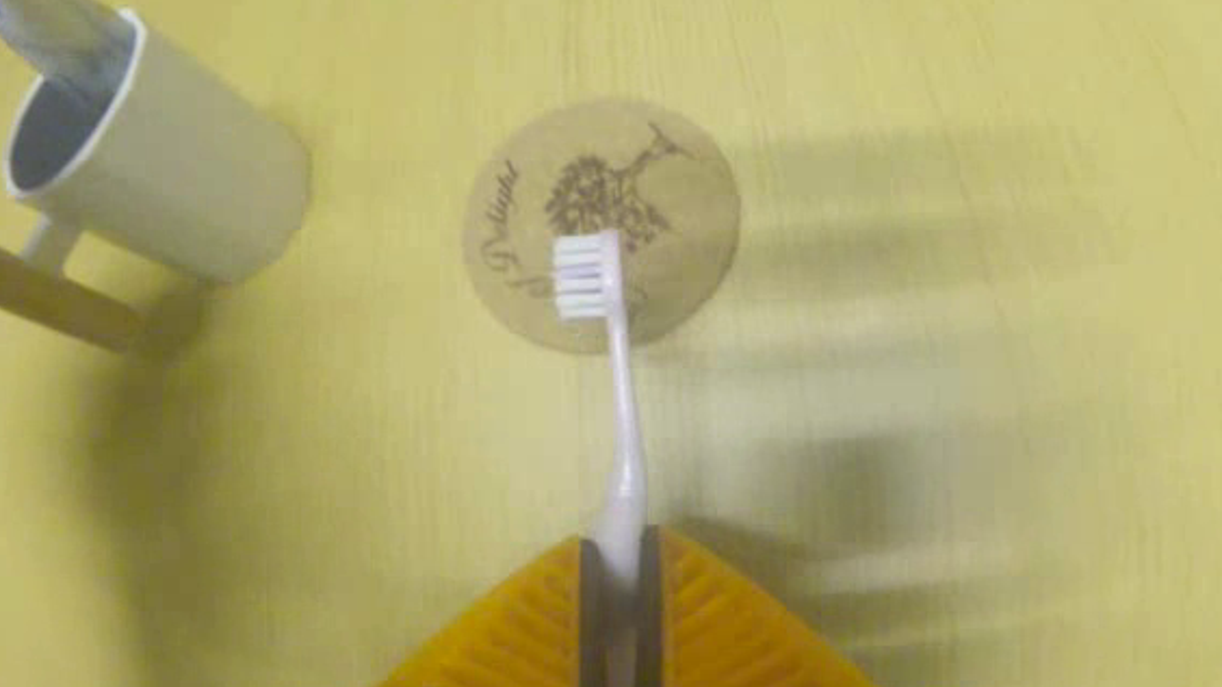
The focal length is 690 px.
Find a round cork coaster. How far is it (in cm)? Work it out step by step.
Location: (607, 167)
Endpoints: (462, 226), (737, 226)
Size in pixels = 737 - 462 = 275 px
True size ≈ 9.8 cm
Depth = focal length · true size / size in pixels = 690 · 9.8 / 275 = 24.6 cm
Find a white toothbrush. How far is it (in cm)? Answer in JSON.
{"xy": [588, 254], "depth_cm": 17.1}
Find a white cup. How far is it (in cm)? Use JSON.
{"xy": [165, 174], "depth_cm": 20.2}
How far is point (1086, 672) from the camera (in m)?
0.152
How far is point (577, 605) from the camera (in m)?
0.116
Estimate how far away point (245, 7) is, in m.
0.336
